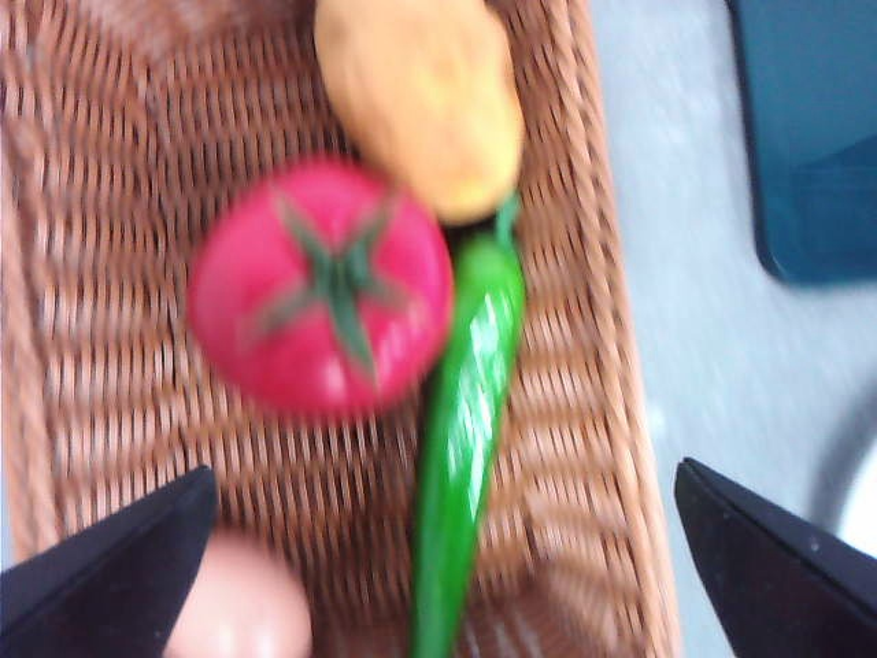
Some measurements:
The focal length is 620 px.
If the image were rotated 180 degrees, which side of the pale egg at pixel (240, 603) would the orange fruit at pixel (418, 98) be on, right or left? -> left
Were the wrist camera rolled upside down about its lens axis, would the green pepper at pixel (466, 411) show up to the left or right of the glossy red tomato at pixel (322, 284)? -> left
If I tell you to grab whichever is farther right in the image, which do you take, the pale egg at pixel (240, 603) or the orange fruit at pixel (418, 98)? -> the orange fruit
